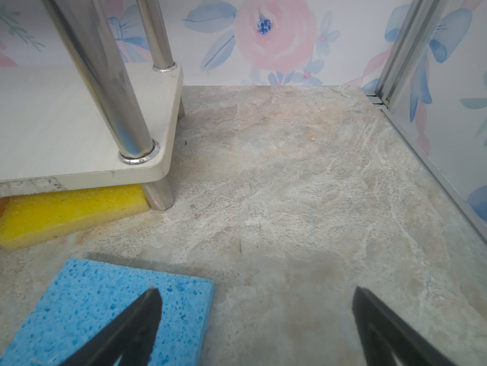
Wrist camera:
<question>Would the left arm have the shorter reach to the blue sponge near (x=92, y=290), if arms stood at the photo's left and right edges?
1) yes 2) no</question>
<answer>1</answer>
<question>Which way should the blue sponge near (x=92, y=290) be pushed to move it toward the middle of the photo, right or left?
1) left 2) right</question>
<answer>2</answer>
<question>If I widen the canvas only on the side opposite where the tan-yellow sponge near (x=44, y=216) lies relative to the gripper, do I extend the right or left edge?
1) left 2) right</question>
<answer>2</answer>
<question>Trimming the picture strip by strip from its top, does the tan-yellow sponge near (x=44, y=216) survive longer than the blue sponge near (x=92, y=290)?
1) yes 2) no</question>
<answer>2</answer>
